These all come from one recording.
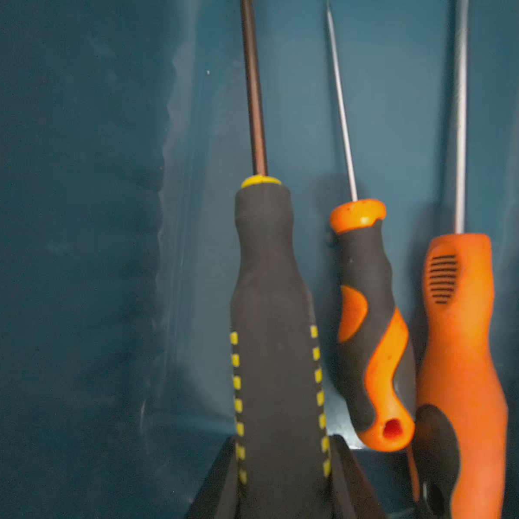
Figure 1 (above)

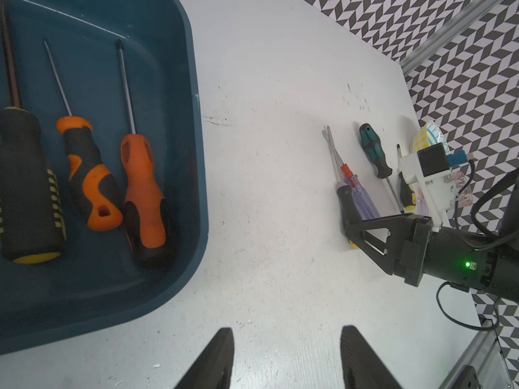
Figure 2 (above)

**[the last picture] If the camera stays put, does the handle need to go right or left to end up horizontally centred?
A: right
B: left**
B

